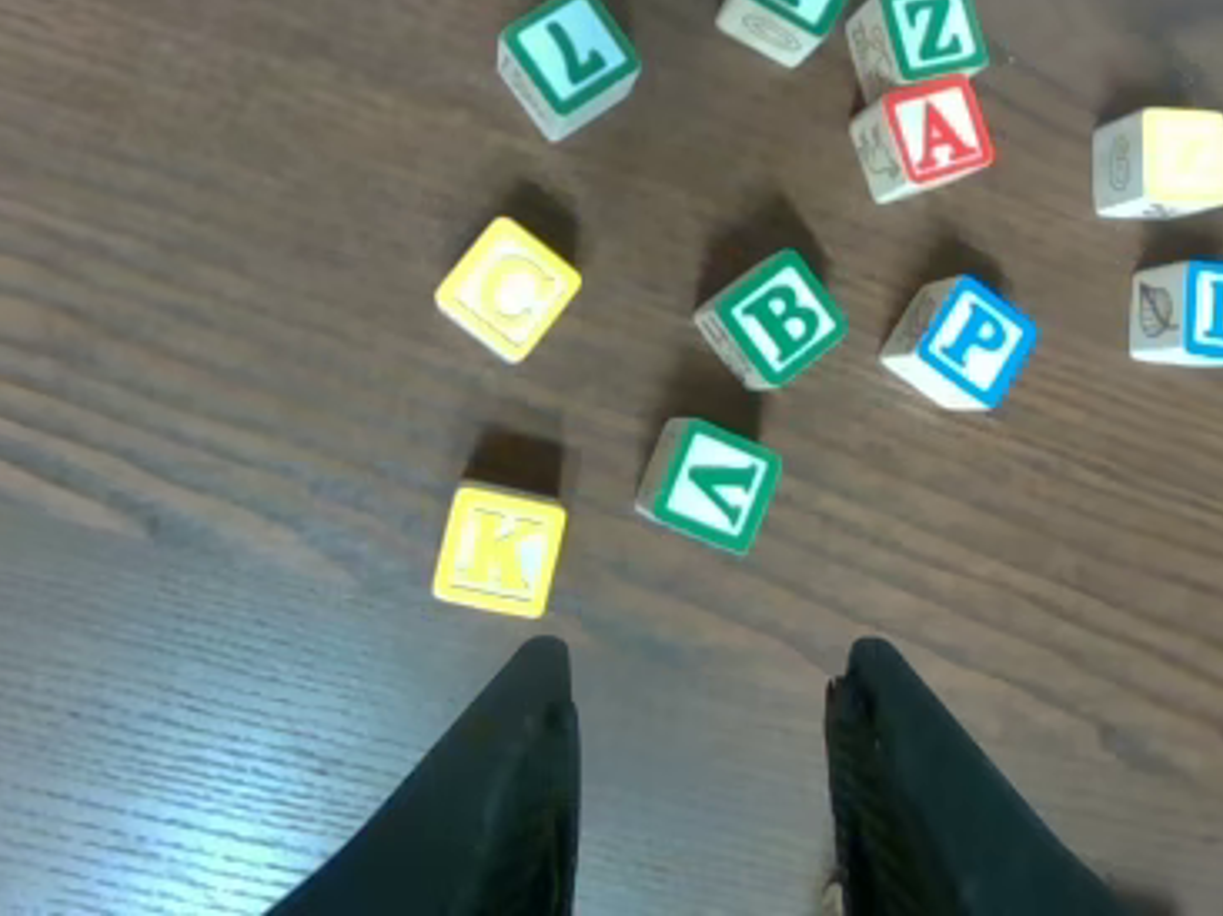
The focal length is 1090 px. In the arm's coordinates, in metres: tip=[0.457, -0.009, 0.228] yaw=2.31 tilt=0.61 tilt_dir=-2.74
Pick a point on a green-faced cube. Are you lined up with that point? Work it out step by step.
Green-faced cube: at (566, 51)
Where the gripper would land, going straight down: (522, 523)
Error right in the picture ≈ 0.008 m
Error up in the picture ≈ 0.131 m
Picture right, in the arm's axes = (cos(yaw), sin(yaw)) = (cos(2.31), sin(2.31)) = (-0.674, 0.739)
Picture up, in the arm's axes = (-sin(yaw), cos(yaw)) = (-0.739, -0.674)
Move = error right × picture right + error up × picture up = 0.008 × (-0.674, 0.739) + 0.131 × (-0.739, -0.674) = (-0.102, -0.082) m
Target = tip + move = (0.457, -0.009) + (-0.102, -0.082) = (0.355, -0.091) m
Distance to move = √((-0.102)² + (-0.082)²) = 0.131 m
Lined up (within 0.02 m)? 0.131 ≥ 0.02, so no
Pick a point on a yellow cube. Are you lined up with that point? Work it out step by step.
Yellow cube: at (506, 292)
Where the gripper would land, going straight down: (522, 523)
Error right in the picture ≈ -0.006 m
Error up in the picture ≈ 0.063 m
Picture right, in the arm's axes = (cos(yaw), sin(yaw)) = (cos(2.31), sin(2.31)) = (-0.674, 0.739)
Picture up, in the arm's axes = (-sin(yaw), cos(yaw)) = (-0.739, -0.674)
Move = error right × picture right + error up × picture up = -0.006 × (-0.674, 0.739) + 0.063 × (-0.739, -0.674) = (-0.043, -0.047) m
Target = tip + move = (0.457, -0.009) + (-0.043, -0.047) = (0.414, -0.056) m
Distance to move = √((-0.043)² + (-0.047)²) = 0.064 m
Lined up (within 0.02 m)? 0.064 ≥ 0.02, so no
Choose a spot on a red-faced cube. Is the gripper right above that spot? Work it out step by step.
Red-faced cube: at (923, 142)
Where the gripper would land, going straight down: (522, 523)
Error right in the picture ≈ 0.115 m
Error up in the picture ≈ 0.112 m
Picture right, in the arm's axes = (cos(yaw), sin(yaw)) = (cos(2.31), sin(2.31)) = (-0.674, 0.739)
Picture up, in the arm's axes = (-sin(yaw), cos(yaw)) = (-0.739, -0.674)
Move = error right × picture right + error up × picture up = 0.115 × (-0.674, 0.739) + 0.112 × (-0.739, -0.674) = (-0.160, 0.009) m
Target = tip + move = (0.457, -0.009) + (-0.160, 0.009) = (0.297, 0.000) m
Distance to move = √((-0.160)² + 0.009²) = 0.160 m
Lined up (within 0.02 m)? 0.160 ≥ 0.02, so no
